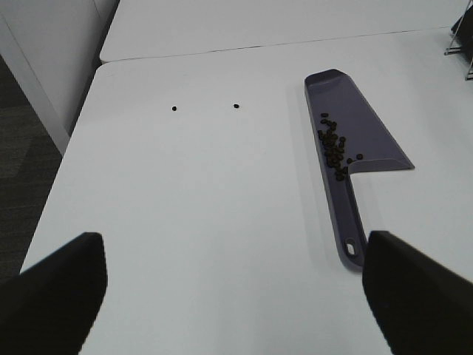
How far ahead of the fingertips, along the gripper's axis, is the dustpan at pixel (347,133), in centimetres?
39.1 centimeters
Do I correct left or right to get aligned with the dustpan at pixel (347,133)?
Right
